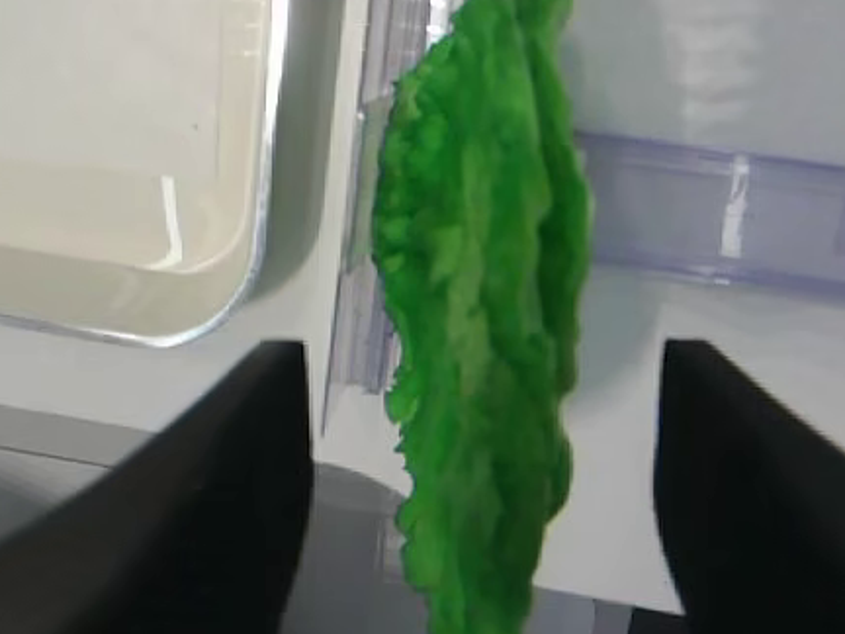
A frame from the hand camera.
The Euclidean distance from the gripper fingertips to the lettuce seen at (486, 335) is 41 millimetres.
